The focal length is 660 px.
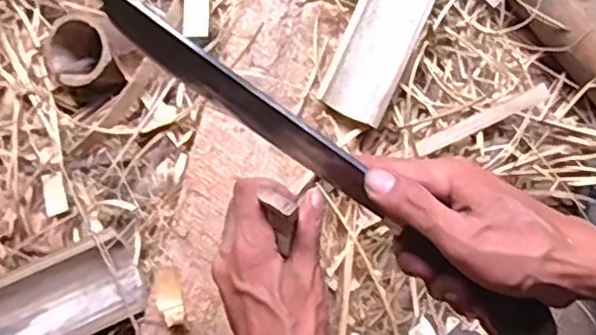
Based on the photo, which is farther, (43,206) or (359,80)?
(43,206)

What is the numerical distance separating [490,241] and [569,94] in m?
0.41

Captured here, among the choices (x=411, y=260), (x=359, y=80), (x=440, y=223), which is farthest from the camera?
(x=359, y=80)

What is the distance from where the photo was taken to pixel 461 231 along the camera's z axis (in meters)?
0.33

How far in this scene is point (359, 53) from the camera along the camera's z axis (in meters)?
0.62

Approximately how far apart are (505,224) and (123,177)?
0.45m

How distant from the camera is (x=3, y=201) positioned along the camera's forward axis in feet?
2.27

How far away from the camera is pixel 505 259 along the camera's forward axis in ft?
1.07

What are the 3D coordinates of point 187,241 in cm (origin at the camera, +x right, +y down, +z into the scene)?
(-9.9, 6.6, 63.2)

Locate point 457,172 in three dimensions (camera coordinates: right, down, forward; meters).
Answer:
(0.088, 0.003, 0.355)

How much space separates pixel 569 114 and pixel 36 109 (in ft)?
1.80

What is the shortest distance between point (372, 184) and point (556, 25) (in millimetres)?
382

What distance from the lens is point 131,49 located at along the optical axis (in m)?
0.69

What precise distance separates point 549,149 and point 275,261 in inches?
13.58

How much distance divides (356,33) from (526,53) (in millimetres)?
185

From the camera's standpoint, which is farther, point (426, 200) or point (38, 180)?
point (38, 180)

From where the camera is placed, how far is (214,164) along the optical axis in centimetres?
64.1

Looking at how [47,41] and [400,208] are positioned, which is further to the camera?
[47,41]

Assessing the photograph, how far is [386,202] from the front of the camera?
34.6 centimetres

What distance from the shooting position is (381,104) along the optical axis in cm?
61.4

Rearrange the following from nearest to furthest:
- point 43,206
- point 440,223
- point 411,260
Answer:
point 440,223 < point 411,260 < point 43,206

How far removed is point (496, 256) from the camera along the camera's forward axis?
0.33 m

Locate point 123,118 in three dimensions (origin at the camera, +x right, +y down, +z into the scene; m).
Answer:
(-0.175, -0.051, 0.696)
